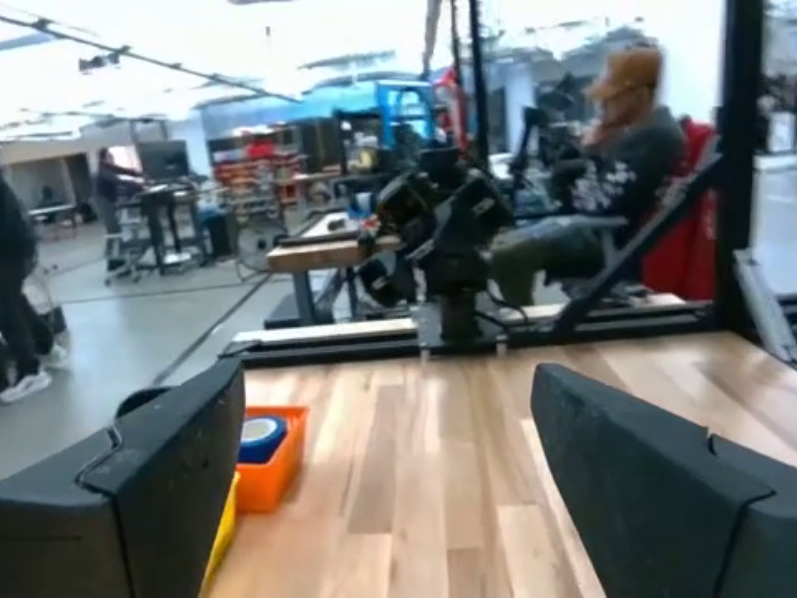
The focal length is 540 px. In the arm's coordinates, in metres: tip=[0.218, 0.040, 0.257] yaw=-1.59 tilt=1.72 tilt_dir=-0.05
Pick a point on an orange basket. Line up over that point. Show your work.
Orange basket: at (268, 475)
Spot straight below the gripper: below the image
Error right in the image ≈ -0.110 m
Error up in the image ≈ 0.340 m
Image right, in the arm's axes = (cos(yaw), sin(yaw)) = (cos(-1.59), sin(-1.59)) = (-0.019, -1.000)
Image up, in the arm's axes = (-sin(yaw), cos(yaw)) = (1.000, -0.019)
Move = error right × image right + error up × image up = -0.110 × (-0.019, -1.000) + 0.340 × (1.000, -0.019) = (0.342, 0.104) m
Goal = tip + move = (0.218, 0.040) + (0.342, 0.104) = (0.560, 0.144) m
Distance to move = √(0.342² + 0.104²) = 0.357 m
Lined up to begin with (within 0.02 m)? 0.357 ≥ 0.02, so no
